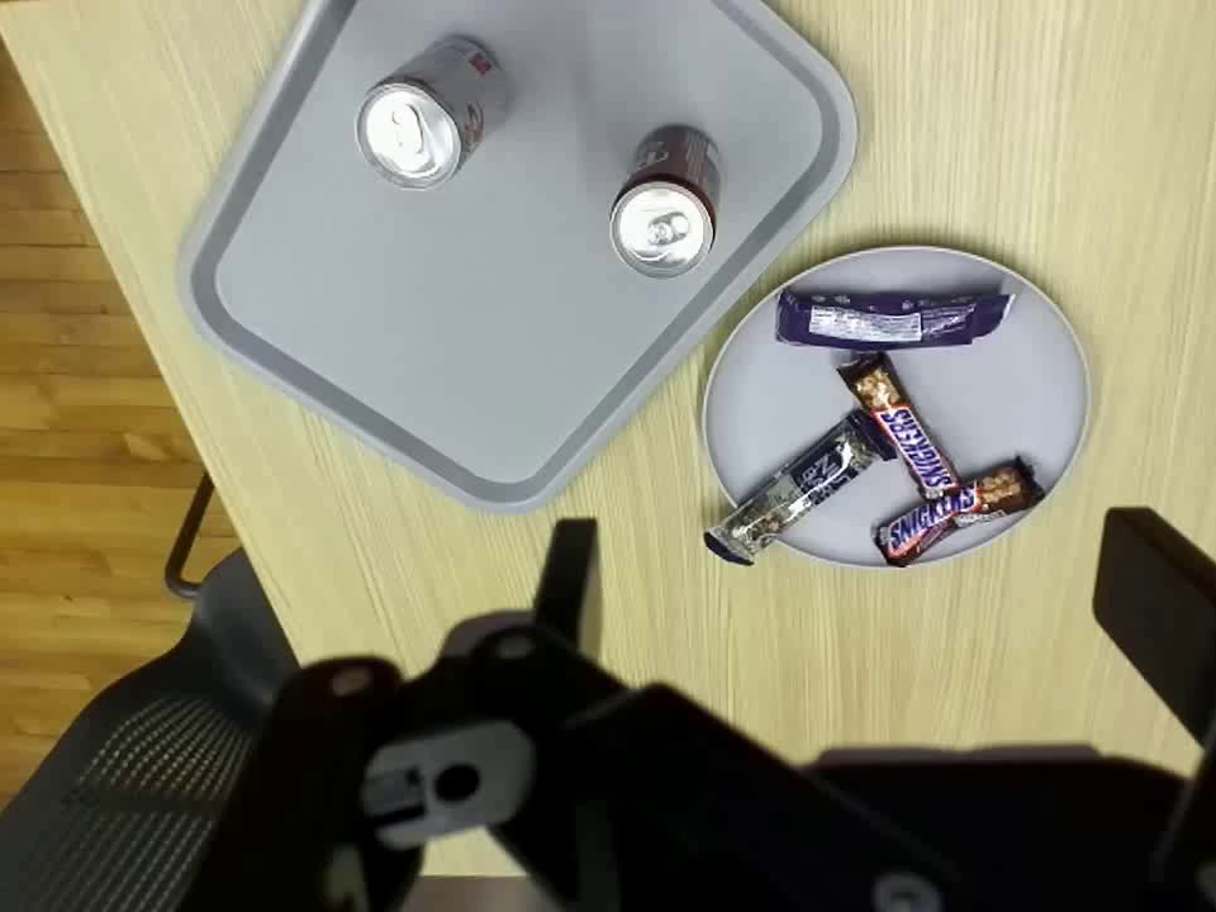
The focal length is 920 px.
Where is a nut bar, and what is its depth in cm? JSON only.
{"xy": [850, 447], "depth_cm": 65.4}
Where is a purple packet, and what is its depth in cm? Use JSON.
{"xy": [867, 321], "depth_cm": 59.1}
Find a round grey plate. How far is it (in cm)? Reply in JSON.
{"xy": [997, 388], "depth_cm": 64.0}
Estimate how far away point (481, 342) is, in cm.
65.2
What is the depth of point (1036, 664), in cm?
78.9
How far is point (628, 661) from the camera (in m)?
0.825
